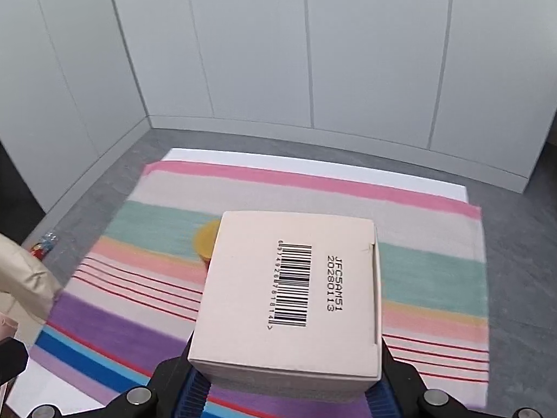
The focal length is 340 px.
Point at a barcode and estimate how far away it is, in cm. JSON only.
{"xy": [292, 258], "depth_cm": 9.8}
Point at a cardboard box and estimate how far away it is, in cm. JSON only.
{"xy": [288, 319], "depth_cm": 8.8}
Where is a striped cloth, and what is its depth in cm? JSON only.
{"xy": [126, 311], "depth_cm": 38.5}
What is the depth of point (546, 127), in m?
0.839
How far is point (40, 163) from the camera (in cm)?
104.9
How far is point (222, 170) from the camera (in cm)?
54.7
